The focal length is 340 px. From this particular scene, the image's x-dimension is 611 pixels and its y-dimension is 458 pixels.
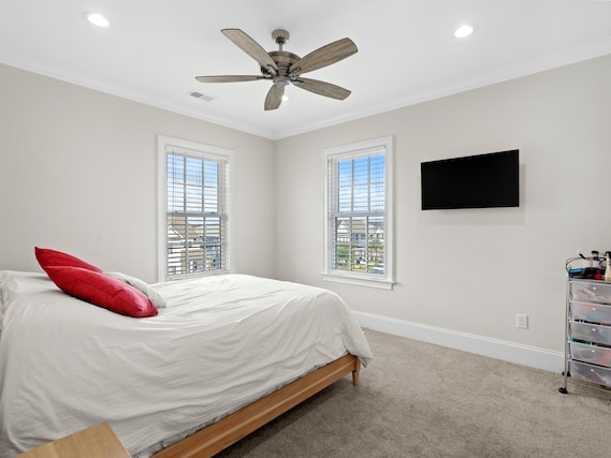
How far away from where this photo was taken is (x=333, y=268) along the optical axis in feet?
15.2

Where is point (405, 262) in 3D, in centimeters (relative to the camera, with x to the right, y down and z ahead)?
(116, 39, 387)

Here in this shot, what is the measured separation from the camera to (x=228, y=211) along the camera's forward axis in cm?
465

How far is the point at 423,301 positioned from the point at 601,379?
63.1 inches

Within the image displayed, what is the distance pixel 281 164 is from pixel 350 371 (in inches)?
132

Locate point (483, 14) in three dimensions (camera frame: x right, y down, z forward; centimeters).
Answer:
(125, -151, 231)

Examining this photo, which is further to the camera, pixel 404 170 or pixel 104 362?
pixel 404 170

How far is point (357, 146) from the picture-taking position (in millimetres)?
4273

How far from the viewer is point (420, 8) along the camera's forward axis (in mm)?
2271

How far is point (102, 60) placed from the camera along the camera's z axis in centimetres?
303

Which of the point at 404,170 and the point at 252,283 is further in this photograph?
the point at 404,170

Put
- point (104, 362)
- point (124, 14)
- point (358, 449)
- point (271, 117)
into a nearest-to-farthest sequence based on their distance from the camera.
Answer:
point (104, 362), point (358, 449), point (124, 14), point (271, 117)

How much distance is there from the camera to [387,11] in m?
2.31

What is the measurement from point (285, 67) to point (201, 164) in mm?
2265

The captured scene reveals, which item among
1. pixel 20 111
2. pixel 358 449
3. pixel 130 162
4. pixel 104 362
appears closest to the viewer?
pixel 104 362

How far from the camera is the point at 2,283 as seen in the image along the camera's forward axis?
1945mm

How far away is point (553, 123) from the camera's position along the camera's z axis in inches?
113

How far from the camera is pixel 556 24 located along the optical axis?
2399mm

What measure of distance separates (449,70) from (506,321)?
246 cm

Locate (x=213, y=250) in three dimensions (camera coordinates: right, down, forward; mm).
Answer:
(-1235, 288, 4549)

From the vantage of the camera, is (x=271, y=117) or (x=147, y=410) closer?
(x=147, y=410)

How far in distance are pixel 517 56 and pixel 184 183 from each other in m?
3.73

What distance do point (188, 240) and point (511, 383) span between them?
146 inches
